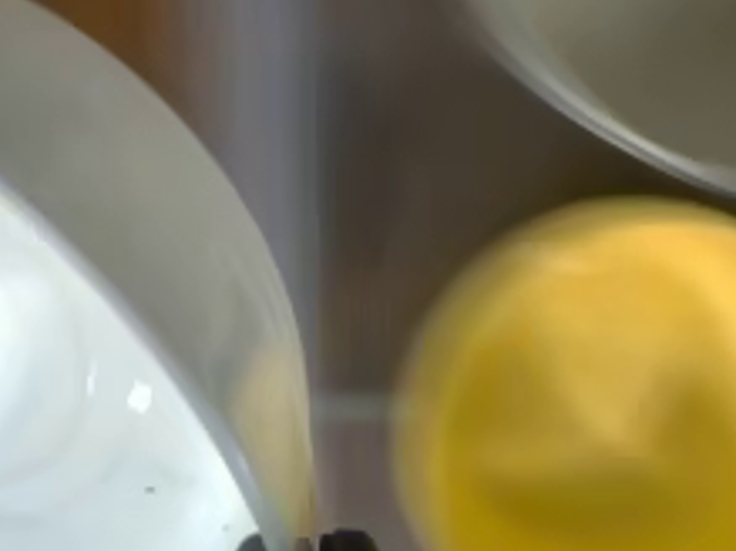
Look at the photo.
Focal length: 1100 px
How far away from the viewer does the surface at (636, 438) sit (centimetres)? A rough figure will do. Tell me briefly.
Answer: 31 cm from the camera.
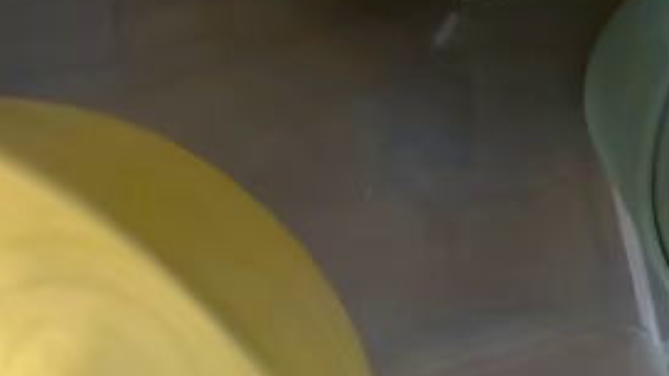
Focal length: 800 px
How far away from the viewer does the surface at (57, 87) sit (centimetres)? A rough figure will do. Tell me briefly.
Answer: 22 cm from the camera.
